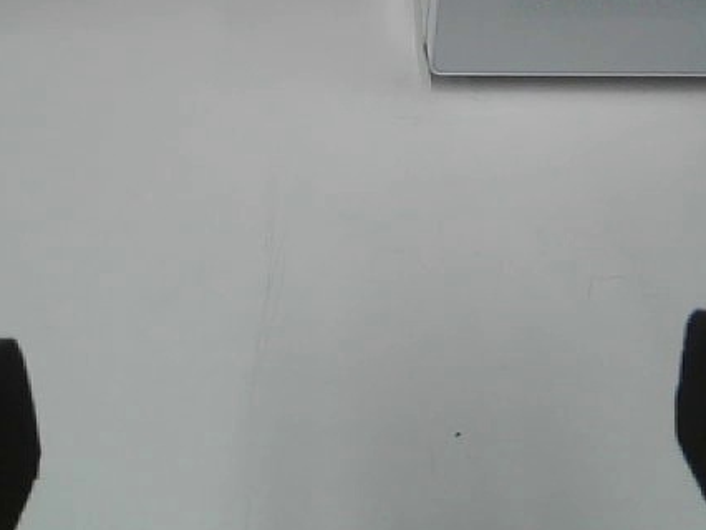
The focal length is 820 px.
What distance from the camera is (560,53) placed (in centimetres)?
49.3

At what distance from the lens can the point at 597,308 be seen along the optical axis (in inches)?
16.80

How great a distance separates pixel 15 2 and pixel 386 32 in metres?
0.277

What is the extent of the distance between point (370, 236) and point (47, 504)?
20.5 centimetres

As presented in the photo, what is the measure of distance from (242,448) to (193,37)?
31.4 centimetres

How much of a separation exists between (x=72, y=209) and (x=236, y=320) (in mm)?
127

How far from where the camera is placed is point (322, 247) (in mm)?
454

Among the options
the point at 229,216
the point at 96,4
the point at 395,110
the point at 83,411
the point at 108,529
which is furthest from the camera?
the point at 96,4

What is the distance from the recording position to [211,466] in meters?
0.379

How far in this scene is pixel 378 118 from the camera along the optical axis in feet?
1.696

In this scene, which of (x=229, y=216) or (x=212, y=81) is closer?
(x=229, y=216)

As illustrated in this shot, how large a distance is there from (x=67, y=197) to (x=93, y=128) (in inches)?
2.33

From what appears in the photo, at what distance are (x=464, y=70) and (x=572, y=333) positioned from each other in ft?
0.601

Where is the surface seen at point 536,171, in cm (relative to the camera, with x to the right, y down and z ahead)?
(11.0, -5.6, 48.5)

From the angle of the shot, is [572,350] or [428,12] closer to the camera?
[572,350]

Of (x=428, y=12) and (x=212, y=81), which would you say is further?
(x=212, y=81)

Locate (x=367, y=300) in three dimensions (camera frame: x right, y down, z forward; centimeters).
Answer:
(0.7, 1.9, 43.3)

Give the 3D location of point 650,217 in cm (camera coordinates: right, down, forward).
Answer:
(16.8, -2.7, 46.3)

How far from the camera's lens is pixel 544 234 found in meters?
0.457

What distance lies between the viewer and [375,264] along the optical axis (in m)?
0.447

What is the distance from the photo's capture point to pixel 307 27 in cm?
57.5

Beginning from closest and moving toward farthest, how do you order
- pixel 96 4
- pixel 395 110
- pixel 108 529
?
pixel 108 529 → pixel 395 110 → pixel 96 4

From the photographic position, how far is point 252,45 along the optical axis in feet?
1.847
